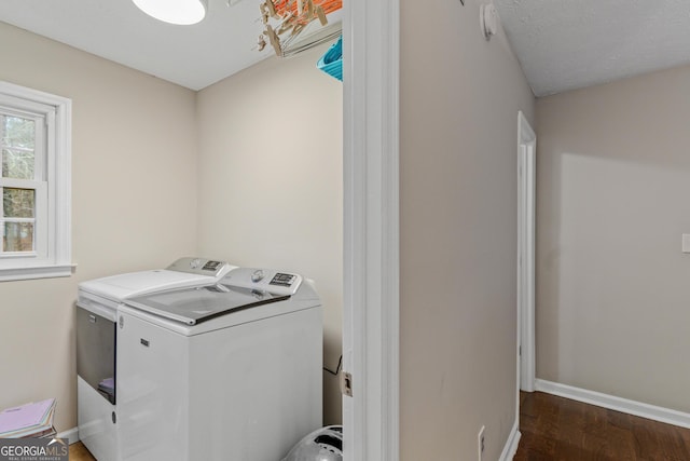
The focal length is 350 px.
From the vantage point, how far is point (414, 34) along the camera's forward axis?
909 mm

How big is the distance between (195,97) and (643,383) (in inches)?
148

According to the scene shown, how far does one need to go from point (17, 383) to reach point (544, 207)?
3.53 metres

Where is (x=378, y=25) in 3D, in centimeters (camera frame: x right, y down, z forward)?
(8, -45, 77)

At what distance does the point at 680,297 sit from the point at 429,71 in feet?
7.76

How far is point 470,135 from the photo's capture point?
1.28 metres

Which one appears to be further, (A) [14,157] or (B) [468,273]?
(A) [14,157]

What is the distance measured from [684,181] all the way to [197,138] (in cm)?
331

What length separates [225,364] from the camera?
1315mm

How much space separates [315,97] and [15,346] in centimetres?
215

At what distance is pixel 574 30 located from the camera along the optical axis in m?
1.74

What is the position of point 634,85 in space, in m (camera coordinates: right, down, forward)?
(1.92, -0.96, 2.29)

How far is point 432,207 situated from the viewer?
1010 millimetres

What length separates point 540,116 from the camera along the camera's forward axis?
2.64 meters

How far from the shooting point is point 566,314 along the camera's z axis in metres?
2.54

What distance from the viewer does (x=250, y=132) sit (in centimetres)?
229

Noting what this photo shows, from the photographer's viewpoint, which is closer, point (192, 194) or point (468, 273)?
point (468, 273)

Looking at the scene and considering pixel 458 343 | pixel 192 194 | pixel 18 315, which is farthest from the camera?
pixel 192 194

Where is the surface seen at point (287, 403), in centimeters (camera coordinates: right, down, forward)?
(-26, 78, 155)

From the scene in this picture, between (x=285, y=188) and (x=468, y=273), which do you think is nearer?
(x=468, y=273)

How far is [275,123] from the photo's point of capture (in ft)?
6.99

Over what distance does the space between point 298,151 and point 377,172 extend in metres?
1.33

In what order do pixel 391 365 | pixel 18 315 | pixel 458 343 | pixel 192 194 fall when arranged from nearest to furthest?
pixel 391 365, pixel 458 343, pixel 18 315, pixel 192 194
